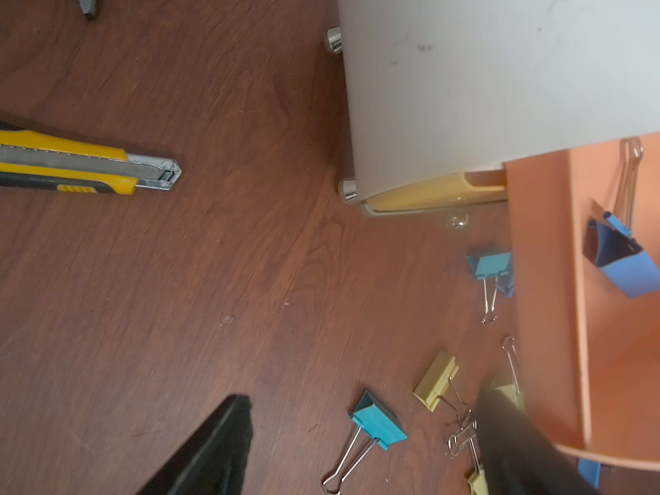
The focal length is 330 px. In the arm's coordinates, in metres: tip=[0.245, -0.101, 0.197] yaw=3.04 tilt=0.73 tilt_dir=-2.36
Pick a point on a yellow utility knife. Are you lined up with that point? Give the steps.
Yellow utility knife: at (33, 158)
Where the gripper would land if it went straight down: (249, 301)
Offset right in the image ≈ -0.125 m
Offset up in the image ≈ 0.090 m
Image right, in the arm's axes = (cos(yaw), sin(yaw)) = (cos(3.04), sin(3.04)) = (-0.995, 0.101)
Image up, in the arm's axes = (-sin(yaw), cos(yaw)) = (-0.101, -0.995)
Move = offset right * image right + offset up * image up = -0.125 * (-0.995, 0.101) + 0.090 * (-0.101, -0.995) = (0.115, -0.102) m
Target = tip + move = (0.245, -0.101) + (0.115, -0.102) = (0.360, -0.203) m
Distance to move = sqrt(0.115^2 + (-0.102)^2) = 0.154 m
Lined up (within 0.02 m)? 0.154 >= 0.02, so no
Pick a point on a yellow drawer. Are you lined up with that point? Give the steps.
Yellow drawer: at (432, 192)
Where the gripper would land if it went straight down: (249, 301)
Offset right in the image ≈ 0.052 m
Offset up in the image ≈ 0.065 m
Image right, in the arm's axes = (cos(yaw), sin(yaw)) = (cos(3.04), sin(3.04)) = (-0.995, 0.101)
Image up, in the arm's axes = (-sin(yaw), cos(yaw)) = (-0.101, -0.995)
Move = offset right * image right + offset up * image up = 0.052 * (-0.995, 0.101) + 0.065 * (-0.101, -0.995) = (-0.058, -0.059) m
Target = tip + move = (0.245, -0.101) + (-0.058, -0.059) = (0.187, -0.160) m
Distance to move = sqrt((-0.058)^2 + (-0.059)^2) = 0.083 m
Lined up (within 0.02 m)? 0.083 >= 0.02, so no
